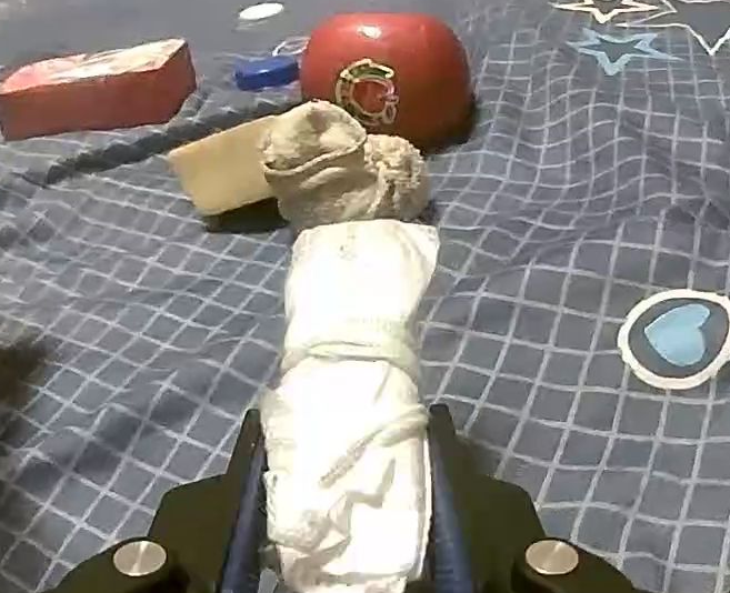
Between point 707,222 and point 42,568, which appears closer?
point 42,568

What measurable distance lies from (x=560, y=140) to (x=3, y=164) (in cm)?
33.0

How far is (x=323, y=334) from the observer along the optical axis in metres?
0.119

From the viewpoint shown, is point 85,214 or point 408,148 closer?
point 408,148

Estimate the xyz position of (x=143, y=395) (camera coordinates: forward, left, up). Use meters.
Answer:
(0.212, 0.071, -0.033)

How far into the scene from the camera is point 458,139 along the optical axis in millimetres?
304

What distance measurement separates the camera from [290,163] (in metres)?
0.241

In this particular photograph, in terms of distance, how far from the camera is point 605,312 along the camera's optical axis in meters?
0.197

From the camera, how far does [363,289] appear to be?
4.94 inches

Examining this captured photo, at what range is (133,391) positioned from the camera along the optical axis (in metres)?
0.215

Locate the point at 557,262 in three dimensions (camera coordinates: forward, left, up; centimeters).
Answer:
(21.8, -6.3, 1.1)

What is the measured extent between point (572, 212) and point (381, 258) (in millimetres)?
137

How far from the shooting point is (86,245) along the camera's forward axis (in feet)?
0.966

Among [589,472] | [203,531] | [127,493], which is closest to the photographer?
[203,531]

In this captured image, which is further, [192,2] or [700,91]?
[192,2]

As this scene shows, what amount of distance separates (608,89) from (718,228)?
0.128 m

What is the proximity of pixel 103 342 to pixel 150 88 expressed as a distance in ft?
0.669

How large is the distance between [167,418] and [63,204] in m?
0.176

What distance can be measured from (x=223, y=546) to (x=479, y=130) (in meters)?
0.258

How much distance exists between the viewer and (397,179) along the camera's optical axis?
0.803 ft

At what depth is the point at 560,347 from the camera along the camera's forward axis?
194mm

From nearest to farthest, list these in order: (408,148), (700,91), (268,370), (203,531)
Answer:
(203,531) → (268,370) → (408,148) → (700,91)

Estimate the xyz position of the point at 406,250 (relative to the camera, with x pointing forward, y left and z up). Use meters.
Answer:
(0.134, -0.008, 0.009)
